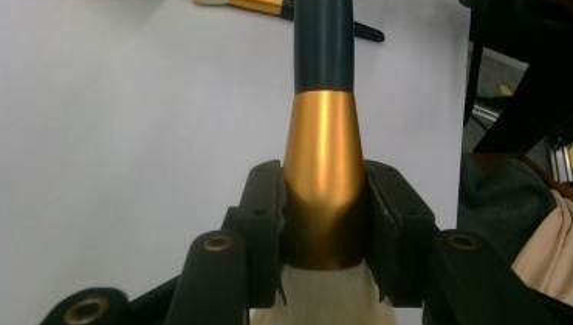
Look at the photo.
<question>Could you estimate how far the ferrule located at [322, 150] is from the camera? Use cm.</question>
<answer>7.6 cm</answer>
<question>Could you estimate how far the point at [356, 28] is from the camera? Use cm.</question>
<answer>30.4 cm</answer>
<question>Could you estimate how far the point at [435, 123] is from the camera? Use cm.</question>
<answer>28.0 cm</answer>
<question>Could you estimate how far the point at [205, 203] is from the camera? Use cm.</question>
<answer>20.2 cm</answer>
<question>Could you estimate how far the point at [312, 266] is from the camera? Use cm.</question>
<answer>8.1 cm</answer>
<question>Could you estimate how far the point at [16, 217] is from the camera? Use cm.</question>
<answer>17.5 cm</answer>
